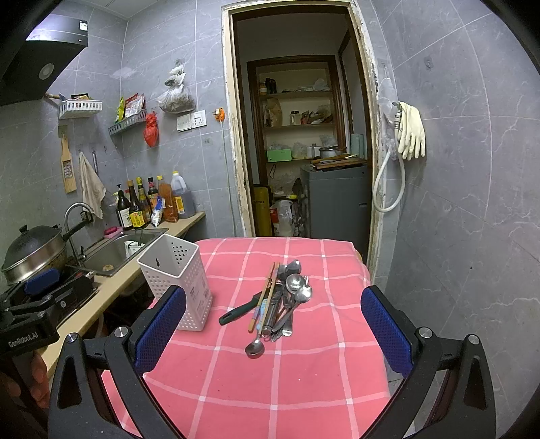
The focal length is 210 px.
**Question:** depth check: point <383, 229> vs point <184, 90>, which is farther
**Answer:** point <383, 229>

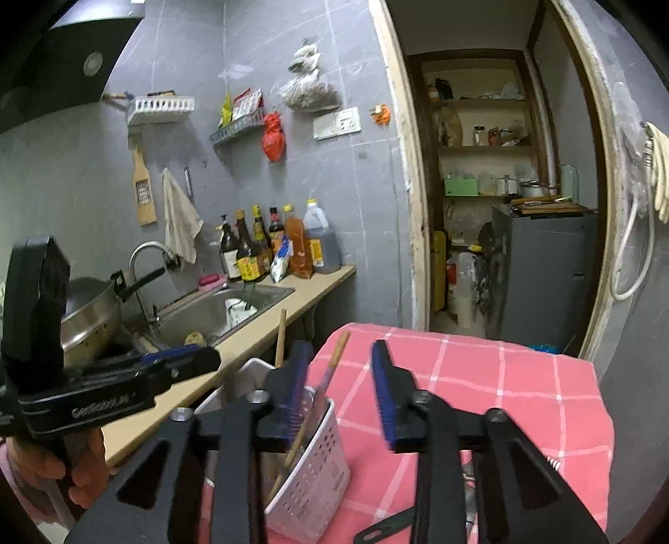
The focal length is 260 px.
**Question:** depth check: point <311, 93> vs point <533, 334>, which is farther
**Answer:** point <533, 334>

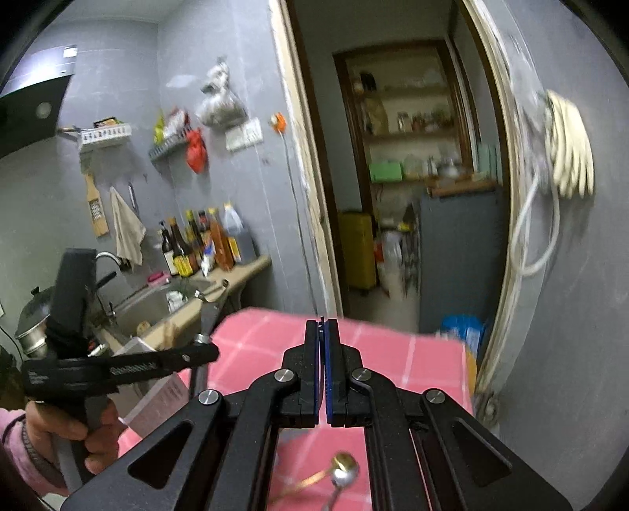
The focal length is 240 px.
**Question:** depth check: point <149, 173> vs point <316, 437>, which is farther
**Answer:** point <149, 173>

